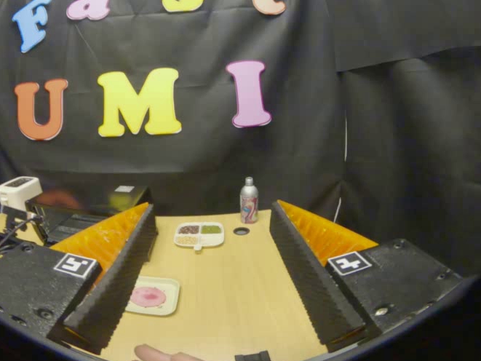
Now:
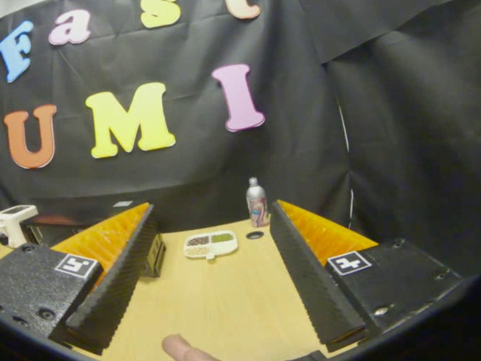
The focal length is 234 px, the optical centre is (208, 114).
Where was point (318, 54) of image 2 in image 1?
[335, 61]
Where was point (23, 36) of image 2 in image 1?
[41, 7]
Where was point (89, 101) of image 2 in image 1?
[101, 79]
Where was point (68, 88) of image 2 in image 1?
[81, 64]
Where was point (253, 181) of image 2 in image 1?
[249, 180]
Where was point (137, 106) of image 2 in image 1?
[148, 90]
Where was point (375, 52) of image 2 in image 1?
[393, 74]
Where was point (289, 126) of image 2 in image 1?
[294, 128]
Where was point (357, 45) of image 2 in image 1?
[377, 63]
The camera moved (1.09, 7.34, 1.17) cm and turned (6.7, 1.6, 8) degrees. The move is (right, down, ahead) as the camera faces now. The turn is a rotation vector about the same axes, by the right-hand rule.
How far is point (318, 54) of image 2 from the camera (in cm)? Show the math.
Same point in image 1: (335, 61)
Lens distortion: too large to triangulate
Estimated depth: about 97.9 cm
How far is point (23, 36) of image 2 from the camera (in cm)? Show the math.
Same point in image 1: (41, 7)
Lens distortion: too large to triangulate
Estimated depth: about 85.9 cm
